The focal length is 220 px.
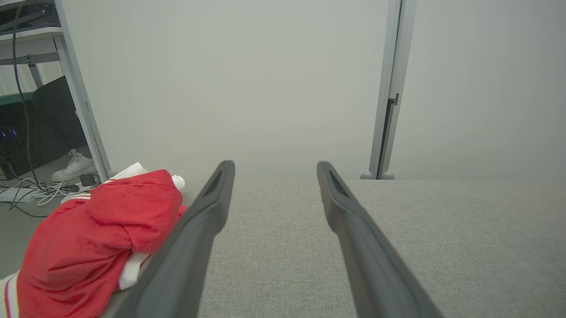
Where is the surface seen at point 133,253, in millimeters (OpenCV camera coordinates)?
(-173, 116, 248)

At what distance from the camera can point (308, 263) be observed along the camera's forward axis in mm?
260

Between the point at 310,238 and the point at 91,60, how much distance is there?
0.89 meters

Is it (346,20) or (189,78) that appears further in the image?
(189,78)

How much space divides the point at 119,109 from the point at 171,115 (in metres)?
0.20

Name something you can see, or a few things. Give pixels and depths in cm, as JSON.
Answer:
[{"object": "white shoe", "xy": [75, 168], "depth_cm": 125.5}]

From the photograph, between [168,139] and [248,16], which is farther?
[168,139]

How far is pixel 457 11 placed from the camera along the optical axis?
551 millimetres

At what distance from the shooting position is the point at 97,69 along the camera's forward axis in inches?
27.52

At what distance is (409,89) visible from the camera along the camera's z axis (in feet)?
2.09

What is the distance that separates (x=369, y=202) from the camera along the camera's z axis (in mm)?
373

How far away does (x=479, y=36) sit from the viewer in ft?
1.86

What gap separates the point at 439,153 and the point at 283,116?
1.723 feet

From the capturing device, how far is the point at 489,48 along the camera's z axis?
1.883ft

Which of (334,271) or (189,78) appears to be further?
(189,78)

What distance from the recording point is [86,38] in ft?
2.17

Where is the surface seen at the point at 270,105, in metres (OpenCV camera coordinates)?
(-0.037, -0.157, 0.694)

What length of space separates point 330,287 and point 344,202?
19.9cm
